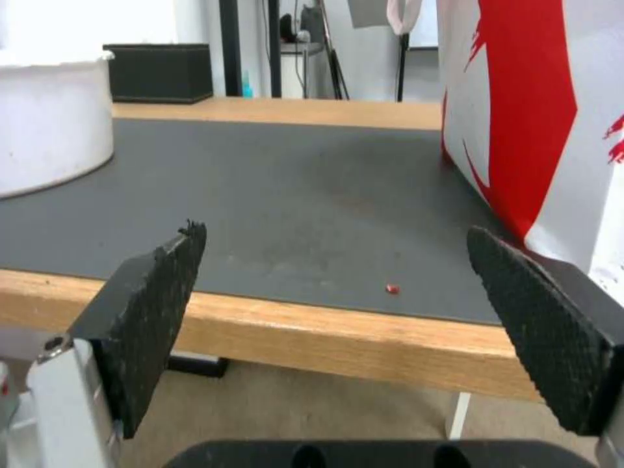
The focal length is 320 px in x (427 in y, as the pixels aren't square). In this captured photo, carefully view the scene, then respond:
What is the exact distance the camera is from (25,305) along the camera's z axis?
0.739 feet

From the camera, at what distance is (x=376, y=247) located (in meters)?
0.258

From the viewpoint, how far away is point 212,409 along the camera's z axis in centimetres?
106.1

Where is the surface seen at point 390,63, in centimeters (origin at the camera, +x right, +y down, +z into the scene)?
(69.2, -113.8, 284.8)

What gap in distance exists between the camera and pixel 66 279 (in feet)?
0.741

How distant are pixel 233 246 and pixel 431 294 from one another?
0.501 ft

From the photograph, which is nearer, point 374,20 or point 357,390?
point 357,390

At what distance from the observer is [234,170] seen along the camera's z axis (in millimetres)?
382

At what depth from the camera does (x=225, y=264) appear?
0.238 metres

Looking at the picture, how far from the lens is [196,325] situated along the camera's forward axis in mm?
210

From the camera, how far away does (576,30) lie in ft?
0.529

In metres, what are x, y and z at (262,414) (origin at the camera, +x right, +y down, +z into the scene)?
(-0.171, 0.457, 1.050)

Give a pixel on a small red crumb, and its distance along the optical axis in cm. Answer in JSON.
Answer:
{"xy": [392, 288], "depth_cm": 21.9}

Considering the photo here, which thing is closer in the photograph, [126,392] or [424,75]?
[126,392]

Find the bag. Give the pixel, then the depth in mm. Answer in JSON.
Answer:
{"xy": [519, 116], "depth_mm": 200}

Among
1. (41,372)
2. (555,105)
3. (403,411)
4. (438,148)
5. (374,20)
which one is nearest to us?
(41,372)

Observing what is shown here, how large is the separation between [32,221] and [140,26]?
0.685 m

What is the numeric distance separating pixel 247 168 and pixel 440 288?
251 millimetres

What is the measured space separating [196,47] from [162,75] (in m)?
0.096
